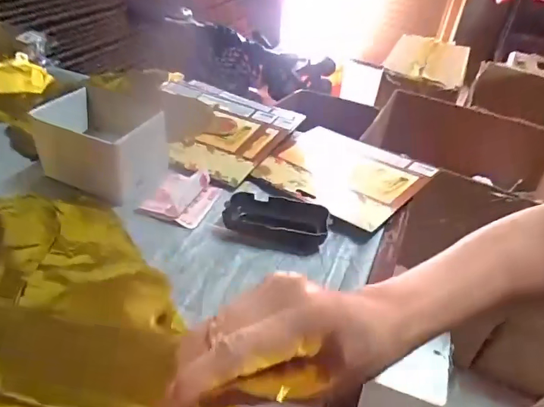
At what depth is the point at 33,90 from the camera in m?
0.681

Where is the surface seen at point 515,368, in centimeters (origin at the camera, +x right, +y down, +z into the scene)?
(63.3, 43.1, 111.4)

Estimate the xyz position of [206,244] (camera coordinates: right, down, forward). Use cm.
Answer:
(-6.8, 4.2, 45.2)

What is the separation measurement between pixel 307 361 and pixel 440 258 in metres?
0.166

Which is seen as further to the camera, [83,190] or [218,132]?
[218,132]

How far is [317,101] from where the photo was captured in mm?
1453

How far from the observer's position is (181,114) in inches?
23.28

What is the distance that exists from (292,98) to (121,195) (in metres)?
0.993

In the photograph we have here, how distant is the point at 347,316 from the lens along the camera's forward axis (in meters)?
0.231

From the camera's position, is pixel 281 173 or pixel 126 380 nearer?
pixel 126 380

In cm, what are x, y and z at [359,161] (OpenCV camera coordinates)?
(11.3, -5.5, 56.7)

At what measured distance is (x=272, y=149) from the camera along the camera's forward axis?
57.8 cm

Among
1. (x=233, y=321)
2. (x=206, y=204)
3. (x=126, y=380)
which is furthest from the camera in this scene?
(x=206, y=204)

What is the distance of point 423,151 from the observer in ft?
4.906

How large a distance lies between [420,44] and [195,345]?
68.65 inches

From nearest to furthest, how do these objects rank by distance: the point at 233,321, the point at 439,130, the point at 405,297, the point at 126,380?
the point at 233,321 → the point at 405,297 → the point at 126,380 → the point at 439,130

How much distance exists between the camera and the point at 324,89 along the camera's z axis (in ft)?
6.625

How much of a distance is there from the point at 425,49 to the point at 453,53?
0.134m

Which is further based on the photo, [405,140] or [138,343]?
[405,140]

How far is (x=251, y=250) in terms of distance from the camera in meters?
0.449

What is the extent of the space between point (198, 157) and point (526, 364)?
3.449ft

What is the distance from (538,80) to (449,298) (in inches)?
64.90

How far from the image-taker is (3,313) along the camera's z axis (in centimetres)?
35.6
